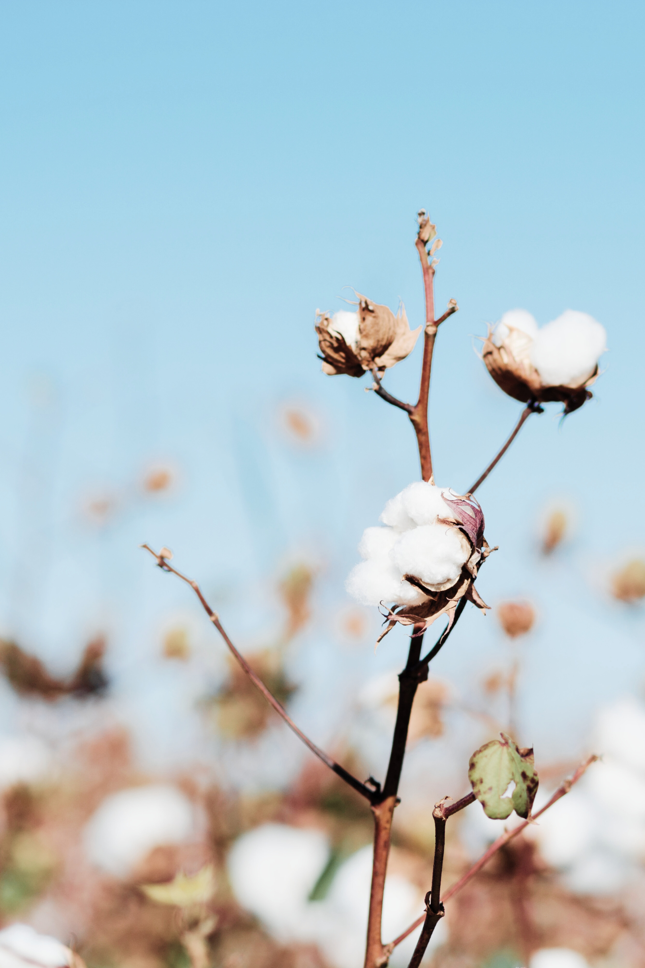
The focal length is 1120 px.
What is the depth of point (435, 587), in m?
0.429
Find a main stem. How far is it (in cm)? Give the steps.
Pixel: (425, 370)
Edges: (425, 244), (425, 480)
Apparent span = 480 - 244 = 236 px
True span ~ 9.5 cm
Distance from the camera = focal length * true span / apparent span = 1120 * 9.5 / 236 = 45.1 cm
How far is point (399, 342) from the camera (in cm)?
50.0
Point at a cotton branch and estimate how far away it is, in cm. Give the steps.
Pixel: (259, 681)
Edges: (145, 544), (369, 801)
Apparent span = sqrt((369 - 145)**2 + (801 - 544)**2) = 341 px
True span ~ 14.2 cm
Distance from the camera = focal length * true span / apparent span = 1120 * 14.2 / 341 = 46.6 cm
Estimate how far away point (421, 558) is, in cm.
42.2
